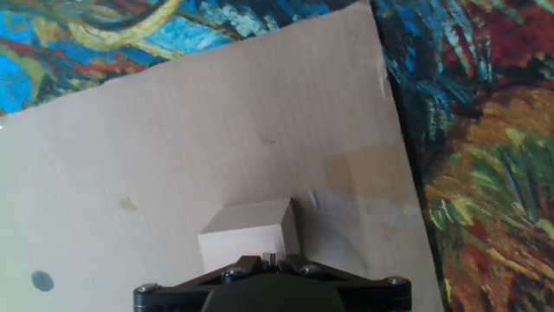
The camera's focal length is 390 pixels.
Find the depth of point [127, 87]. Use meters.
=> 0.326 m.
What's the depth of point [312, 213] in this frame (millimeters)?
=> 319 mm.
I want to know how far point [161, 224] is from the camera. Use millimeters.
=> 340 mm.
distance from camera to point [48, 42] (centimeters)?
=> 33.3 cm.
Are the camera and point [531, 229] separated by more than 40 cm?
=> No.
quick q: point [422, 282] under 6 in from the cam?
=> No.
